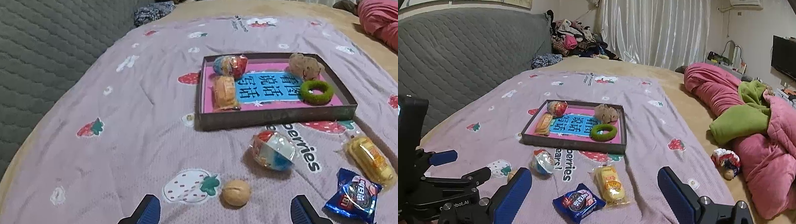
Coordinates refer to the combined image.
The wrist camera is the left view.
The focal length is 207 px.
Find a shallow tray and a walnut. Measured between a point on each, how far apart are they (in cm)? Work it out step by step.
Shallow tray: pixel (276, 116), depth ≈ 35.2 cm
Walnut: pixel (236, 193), depth ≈ 24.5 cm
Offset in the image plane ≈ 13.0 cm
Depth offset = 35.2 − 24.5 = 10.7 cm
Distance = √(offset in the image plane² + depth offset²) = √(13.0² + 10.7²) = 16.8 cm
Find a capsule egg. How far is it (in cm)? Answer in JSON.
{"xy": [273, 150], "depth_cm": 25.7}
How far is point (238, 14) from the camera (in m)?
0.95
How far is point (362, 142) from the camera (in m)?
0.27
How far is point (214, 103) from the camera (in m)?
0.40
